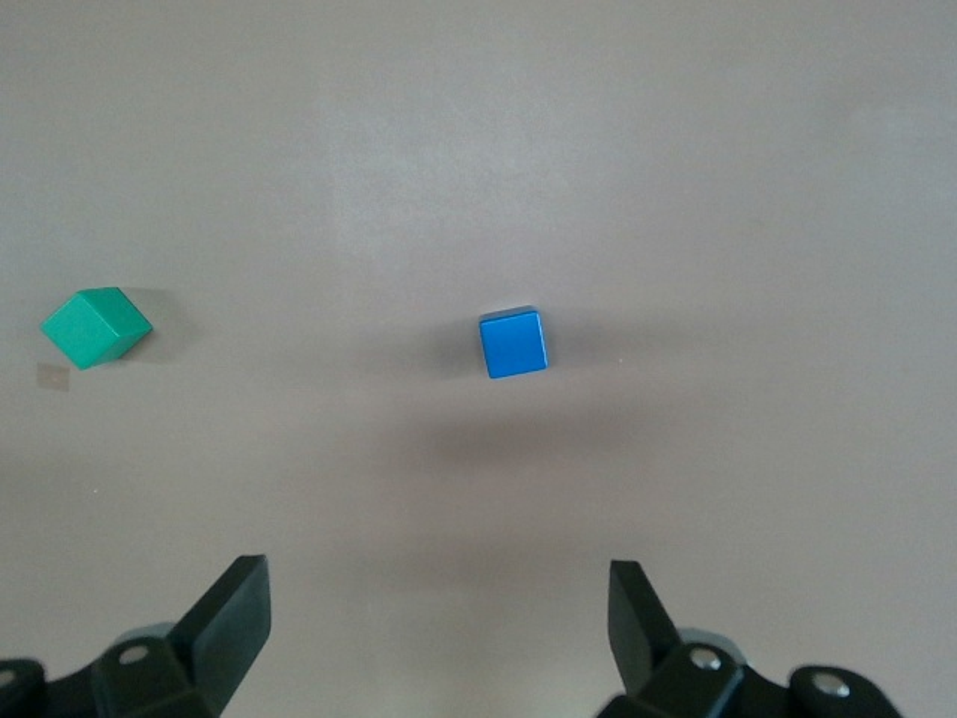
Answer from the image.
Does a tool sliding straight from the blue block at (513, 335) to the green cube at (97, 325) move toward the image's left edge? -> Yes.
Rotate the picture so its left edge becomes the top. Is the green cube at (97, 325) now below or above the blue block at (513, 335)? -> Above.
